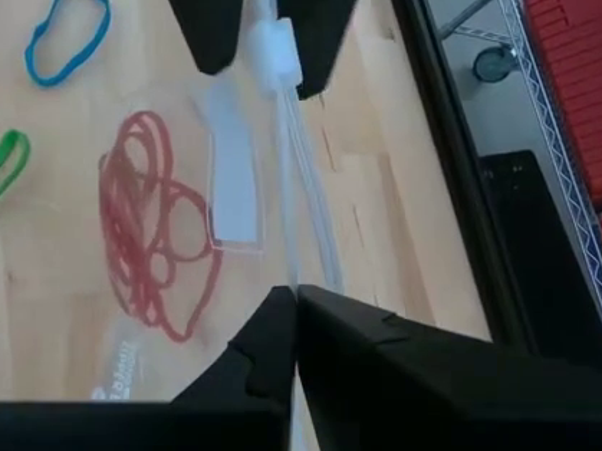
Q1. What distance is the point at (401,89) from the camera at?
A1. About 38.9 centimetres.

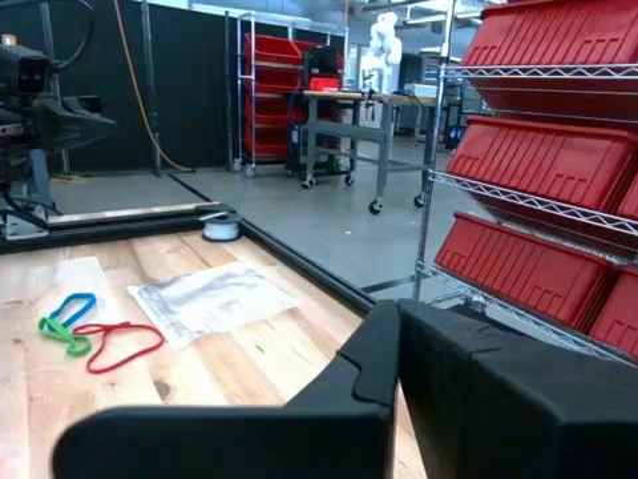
Q2. What distance is the point at (614,176) from the camera at?
A2. About 100.6 centimetres.

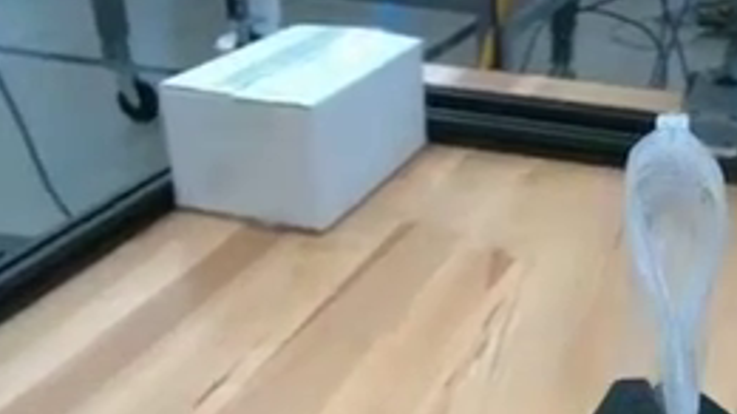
Q3. What distance is the point at (26,384) from the camera at?
A3. About 45.4 centimetres.

